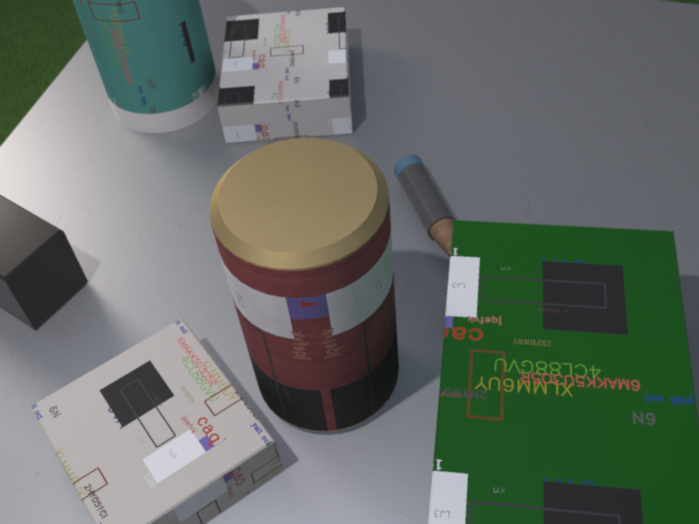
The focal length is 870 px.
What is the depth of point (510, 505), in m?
0.303
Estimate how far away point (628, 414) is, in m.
0.322
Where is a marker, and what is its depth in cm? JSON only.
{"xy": [426, 200], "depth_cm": 45.3}
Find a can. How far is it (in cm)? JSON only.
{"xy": [312, 279], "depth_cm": 30.2}
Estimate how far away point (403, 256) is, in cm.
45.1
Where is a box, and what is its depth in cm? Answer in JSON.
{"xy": [158, 434], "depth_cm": 36.3}
